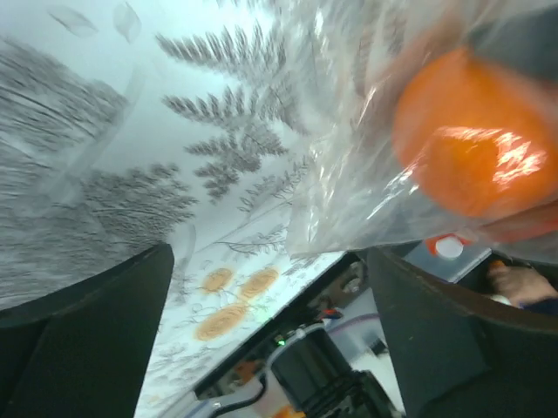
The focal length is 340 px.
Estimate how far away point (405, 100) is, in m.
0.146
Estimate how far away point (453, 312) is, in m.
0.080
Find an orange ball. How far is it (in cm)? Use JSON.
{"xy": [471, 131], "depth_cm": 12.7}
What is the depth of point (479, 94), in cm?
12.5
